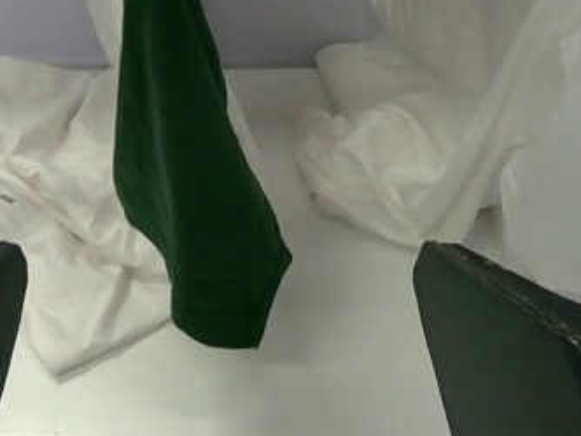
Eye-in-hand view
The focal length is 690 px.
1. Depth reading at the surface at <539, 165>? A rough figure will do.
In camera coordinates, the surface at <539, 165> has a depth of 42 cm.
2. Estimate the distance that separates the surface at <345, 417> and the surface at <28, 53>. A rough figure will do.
In the real scene, the surface at <345, 417> and the surface at <28, 53> are separated by 60 cm, point to point.
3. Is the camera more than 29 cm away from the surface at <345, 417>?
yes
